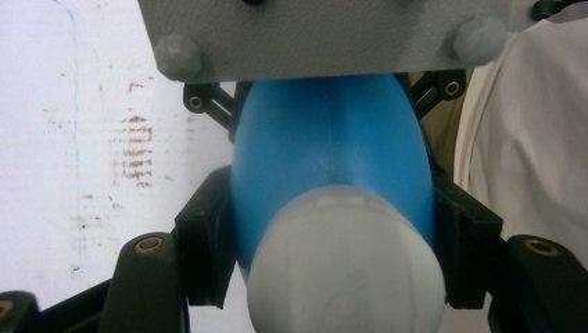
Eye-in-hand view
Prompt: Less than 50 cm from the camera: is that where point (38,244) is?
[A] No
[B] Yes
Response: [B] Yes

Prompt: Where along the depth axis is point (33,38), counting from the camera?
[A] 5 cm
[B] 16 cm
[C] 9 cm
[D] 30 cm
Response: [D] 30 cm

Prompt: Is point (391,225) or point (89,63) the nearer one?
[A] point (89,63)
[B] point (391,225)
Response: [B] point (391,225)

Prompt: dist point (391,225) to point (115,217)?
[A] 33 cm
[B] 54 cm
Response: [A] 33 cm

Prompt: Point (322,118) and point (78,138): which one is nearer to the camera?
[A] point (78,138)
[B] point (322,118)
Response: [B] point (322,118)

